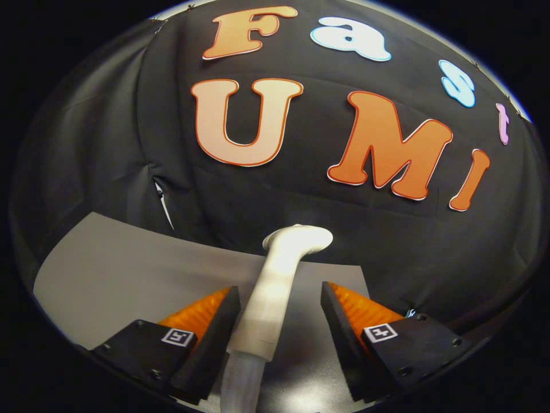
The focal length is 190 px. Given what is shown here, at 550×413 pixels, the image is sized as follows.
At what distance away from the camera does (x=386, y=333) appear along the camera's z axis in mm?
56

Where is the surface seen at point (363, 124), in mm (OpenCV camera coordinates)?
(247, -268, 439)

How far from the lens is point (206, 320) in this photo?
0.287ft

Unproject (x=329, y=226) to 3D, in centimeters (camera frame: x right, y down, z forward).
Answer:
(19.3, 7.9, 63.7)

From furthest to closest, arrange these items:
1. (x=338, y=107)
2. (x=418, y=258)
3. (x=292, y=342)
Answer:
(x=418, y=258), (x=338, y=107), (x=292, y=342)

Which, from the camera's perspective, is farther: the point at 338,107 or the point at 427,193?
the point at 427,193

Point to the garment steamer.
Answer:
(275, 292)

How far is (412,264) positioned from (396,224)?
327mm

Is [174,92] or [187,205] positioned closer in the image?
[174,92]

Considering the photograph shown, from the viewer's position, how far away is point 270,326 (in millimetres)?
112

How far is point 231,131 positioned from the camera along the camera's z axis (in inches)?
20.91

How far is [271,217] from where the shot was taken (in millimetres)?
662

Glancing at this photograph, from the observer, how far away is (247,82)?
1.435ft

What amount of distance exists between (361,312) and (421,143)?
605 mm

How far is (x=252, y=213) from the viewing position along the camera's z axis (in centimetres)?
67.4

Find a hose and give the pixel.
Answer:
(241, 384)

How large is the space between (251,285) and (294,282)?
0.050 meters

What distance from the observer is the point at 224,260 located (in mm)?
223

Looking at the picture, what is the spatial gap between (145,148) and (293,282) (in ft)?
2.490
